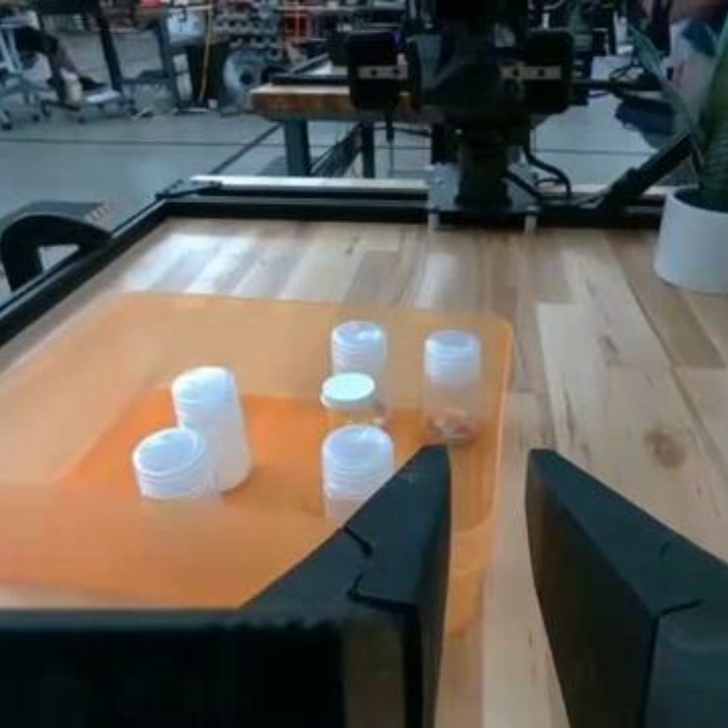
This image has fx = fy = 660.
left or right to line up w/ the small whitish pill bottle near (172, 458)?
left
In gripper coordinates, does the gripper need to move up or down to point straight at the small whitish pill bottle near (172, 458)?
down
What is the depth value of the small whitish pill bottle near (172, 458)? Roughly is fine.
roughly 28 cm
